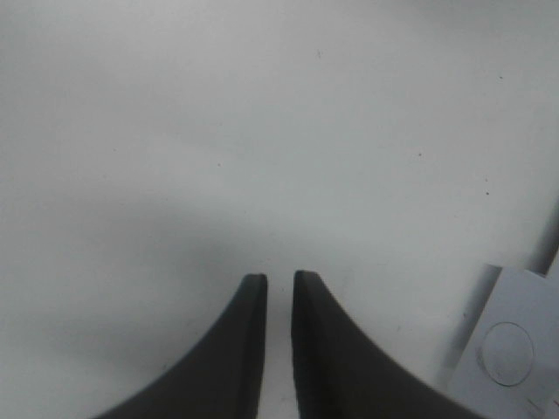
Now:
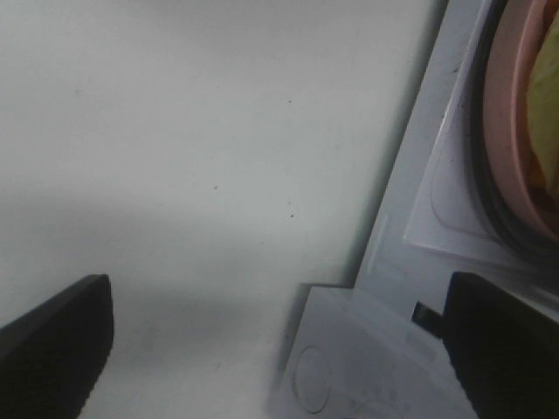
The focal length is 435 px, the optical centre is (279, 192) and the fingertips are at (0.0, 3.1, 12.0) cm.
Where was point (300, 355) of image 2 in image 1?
[489, 331]
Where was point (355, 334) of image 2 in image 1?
out of view
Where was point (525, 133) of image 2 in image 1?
out of view
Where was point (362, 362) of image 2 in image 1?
out of view
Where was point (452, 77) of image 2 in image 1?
out of view
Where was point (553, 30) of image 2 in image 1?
out of view
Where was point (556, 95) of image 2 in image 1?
out of view
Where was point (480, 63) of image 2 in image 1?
out of view
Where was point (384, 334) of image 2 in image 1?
out of view
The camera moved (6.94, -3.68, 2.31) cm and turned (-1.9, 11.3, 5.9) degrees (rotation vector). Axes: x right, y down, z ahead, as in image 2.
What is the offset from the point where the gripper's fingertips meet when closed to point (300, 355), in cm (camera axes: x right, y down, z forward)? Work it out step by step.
Same point in image 1: (489, 331)
Lens distortion: small
Without the rotation = (489, 331) rotated by (1.9, -11.3, -5.9) degrees = (401, 290)
Shift in x = 401 - 300 = 101 px
Pixels from centre = 401 - 279 = 122 px
Depth = (focal length * move right - pixels from centre * move ahead) / shift = (435 * 6.94 - 122 * 2.31) / 101 = (3018.9 - 281.82) / 101 = 2737.08 / 101 = 27.1 cm
Right of the camera = (x - centre x) * depth / focal length = (300 - 279) * 27.1 / 435 = 1.3 cm
Down from the camera = (y - centre y) * depth / focal length = (355 - 192) * 27.1 / 435 = 10.2 cm
Offset = (right, down, depth) - fingertips = (1.3, 10.2, 27.1) - (0.0, 3.1, 12.0) = (1.3, 7.1, 15.1) cm
Between the fingers? no
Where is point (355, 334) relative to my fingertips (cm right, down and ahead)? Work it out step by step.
Same point in image 1: out of view, so can't triangulate
Depth: about 24.0 cm
Right of the camera = (x - centre x) * depth / focal length = (355 - 279) * 24.0 / 435 = 4.2 cm
Down from the camera = (y - centre y) * depth / focal length = (334 - 192) * 24.0 / 435 = 7.8 cm
Offset = (right, down, depth) - fingertips = (4.2, 7.8, 24.0) - (0.0, 3.1, 12.0) = (4.2, 4.7, 12.0) cm
Between the fingers? no
